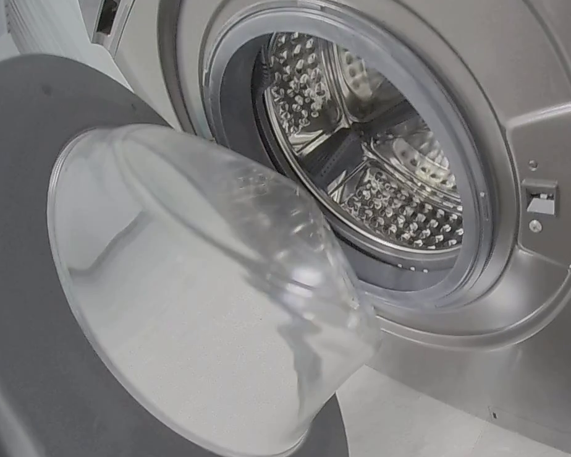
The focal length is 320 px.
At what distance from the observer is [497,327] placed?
9.20 inches

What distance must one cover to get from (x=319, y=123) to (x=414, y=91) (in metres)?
0.461

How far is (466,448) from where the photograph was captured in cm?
39.4

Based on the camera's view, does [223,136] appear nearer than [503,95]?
No

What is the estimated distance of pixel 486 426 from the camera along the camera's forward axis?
402 millimetres

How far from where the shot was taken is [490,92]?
0.460 ft

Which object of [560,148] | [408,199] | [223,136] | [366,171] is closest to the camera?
[560,148]

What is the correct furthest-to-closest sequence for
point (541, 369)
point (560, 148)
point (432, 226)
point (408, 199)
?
1. point (408, 199)
2. point (432, 226)
3. point (541, 369)
4. point (560, 148)

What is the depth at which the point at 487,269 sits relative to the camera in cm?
20.9

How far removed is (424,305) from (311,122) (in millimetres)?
427

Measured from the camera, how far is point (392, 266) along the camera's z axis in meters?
0.391

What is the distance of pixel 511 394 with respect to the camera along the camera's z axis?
279mm

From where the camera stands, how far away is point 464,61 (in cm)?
14.3

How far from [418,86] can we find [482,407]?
0.444 meters

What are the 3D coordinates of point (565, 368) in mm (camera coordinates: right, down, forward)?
(237, 111, 188)

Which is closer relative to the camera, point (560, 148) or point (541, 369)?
point (560, 148)

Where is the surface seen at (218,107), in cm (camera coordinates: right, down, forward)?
(-7.1, -12.2, 34.1)

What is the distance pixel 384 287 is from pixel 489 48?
288 millimetres

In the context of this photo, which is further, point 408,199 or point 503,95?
point 408,199

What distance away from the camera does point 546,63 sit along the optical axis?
0.352ft

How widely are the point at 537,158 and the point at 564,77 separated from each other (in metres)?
0.047

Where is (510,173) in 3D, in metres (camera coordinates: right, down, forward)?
(0.122, -0.038, 0.156)

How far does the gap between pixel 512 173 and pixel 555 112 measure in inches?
1.83
